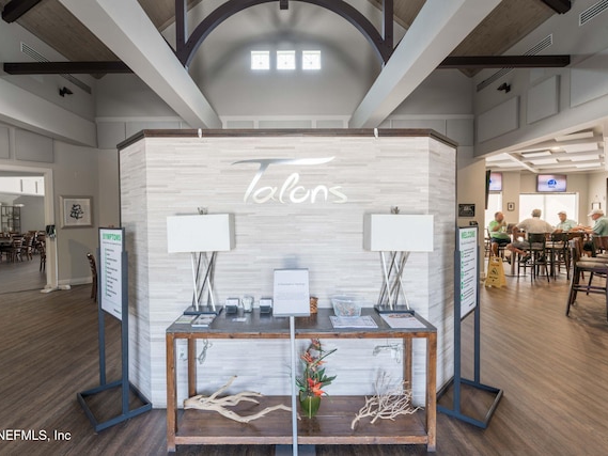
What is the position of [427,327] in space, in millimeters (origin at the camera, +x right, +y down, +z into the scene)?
(767, 616, 2026)

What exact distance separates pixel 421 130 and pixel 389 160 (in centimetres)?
31

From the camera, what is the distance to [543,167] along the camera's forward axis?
1207 cm

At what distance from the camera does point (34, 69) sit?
465cm

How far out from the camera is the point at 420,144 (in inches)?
95.3

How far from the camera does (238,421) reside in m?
2.08

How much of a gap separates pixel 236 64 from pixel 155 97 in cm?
192

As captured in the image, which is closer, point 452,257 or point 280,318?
point 280,318

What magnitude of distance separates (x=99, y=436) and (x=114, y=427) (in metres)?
0.10

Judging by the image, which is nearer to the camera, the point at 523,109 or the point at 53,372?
the point at 53,372

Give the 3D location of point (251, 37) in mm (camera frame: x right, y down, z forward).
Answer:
(-1140, -4116, 6944)

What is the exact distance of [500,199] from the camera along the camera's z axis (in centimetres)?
1268

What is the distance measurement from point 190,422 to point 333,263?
1436 millimetres

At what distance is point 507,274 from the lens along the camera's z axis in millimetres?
7666

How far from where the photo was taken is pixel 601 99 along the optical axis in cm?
434

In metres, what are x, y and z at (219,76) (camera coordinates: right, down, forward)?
(-1.84, -3.30, 6.95)

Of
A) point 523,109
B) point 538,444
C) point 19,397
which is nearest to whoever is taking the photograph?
point 538,444

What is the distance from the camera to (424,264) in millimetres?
2453

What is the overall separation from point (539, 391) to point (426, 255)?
1.57 meters

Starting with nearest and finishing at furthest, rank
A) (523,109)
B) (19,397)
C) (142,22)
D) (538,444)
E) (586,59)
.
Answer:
(538,444), (19,397), (142,22), (586,59), (523,109)

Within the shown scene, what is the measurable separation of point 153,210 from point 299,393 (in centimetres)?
168

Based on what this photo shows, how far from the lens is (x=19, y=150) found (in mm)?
5706

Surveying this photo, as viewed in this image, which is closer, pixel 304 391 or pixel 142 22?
pixel 304 391
